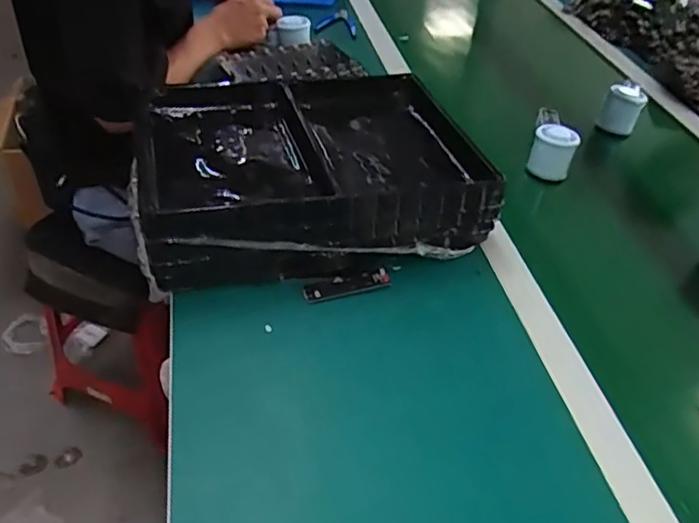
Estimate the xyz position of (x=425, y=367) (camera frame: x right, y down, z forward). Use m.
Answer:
(0.078, 0.109, 0.624)

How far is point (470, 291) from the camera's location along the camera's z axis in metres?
0.67

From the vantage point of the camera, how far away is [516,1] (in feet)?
5.26

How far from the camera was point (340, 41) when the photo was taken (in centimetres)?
113.5

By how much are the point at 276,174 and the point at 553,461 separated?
0.42 m

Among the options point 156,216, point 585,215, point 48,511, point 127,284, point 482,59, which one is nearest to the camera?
point 156,216

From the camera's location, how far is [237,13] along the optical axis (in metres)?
0.92

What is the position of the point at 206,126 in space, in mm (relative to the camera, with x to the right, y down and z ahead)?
(-192, -182, 814)

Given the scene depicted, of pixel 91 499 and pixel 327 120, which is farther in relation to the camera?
pixel 91 499

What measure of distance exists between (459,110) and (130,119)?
1437 mm

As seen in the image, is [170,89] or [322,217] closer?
[322,217]

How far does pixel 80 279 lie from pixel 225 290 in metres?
0.54

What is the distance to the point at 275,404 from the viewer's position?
1.921 feet

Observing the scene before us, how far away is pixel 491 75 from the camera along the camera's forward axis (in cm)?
183.9

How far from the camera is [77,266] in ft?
3.37

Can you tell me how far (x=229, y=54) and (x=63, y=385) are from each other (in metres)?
0.81

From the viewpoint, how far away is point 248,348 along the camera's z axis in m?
0.58

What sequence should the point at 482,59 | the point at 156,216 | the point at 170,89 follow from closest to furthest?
1. the point at 156,216
2. the point at 170,89
3. the point at 482,59

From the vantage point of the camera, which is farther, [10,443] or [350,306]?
[10,443]

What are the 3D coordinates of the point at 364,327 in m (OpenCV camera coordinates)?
(0.016, 0.068, 0.625)

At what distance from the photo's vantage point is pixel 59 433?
1275 millimetres

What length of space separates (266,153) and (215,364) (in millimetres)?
260

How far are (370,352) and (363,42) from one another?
0.74m
